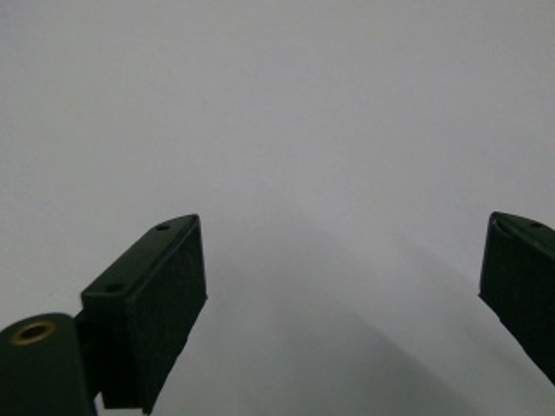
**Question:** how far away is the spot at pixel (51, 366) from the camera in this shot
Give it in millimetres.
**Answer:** Around 54 millimetres.

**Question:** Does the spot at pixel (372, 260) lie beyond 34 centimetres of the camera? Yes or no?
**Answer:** No

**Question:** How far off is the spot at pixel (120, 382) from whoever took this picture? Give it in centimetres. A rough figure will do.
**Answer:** That's 7 centimetres.

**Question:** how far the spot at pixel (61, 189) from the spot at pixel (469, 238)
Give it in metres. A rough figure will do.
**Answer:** Around 0.17 metres, point to point.

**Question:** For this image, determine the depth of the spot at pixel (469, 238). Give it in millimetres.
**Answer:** Approximately 157 millimetres.

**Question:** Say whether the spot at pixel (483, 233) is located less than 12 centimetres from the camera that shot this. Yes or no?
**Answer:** No

